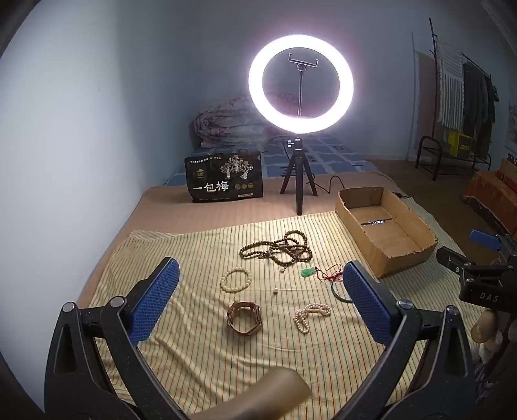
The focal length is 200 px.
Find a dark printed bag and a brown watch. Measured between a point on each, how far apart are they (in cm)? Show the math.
Dark printed bag: at (224, 181), depth ≈ 59.9 cm
Brown watch: at (244, 318), depth ≈ 29.0 cm
Gap across the image ≈ 27.1 cm
Depth gap = 59.9 − 29.0 = 30.9 cm
Straight-line distance = √(gap across the image² + depth gap²) = √(27.1² + 30.9²) = 41.1 cm
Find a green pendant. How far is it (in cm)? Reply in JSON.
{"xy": [307, 272], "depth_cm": 36.0}
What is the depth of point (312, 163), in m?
0.90
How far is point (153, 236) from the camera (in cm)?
47.5
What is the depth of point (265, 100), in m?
0.44
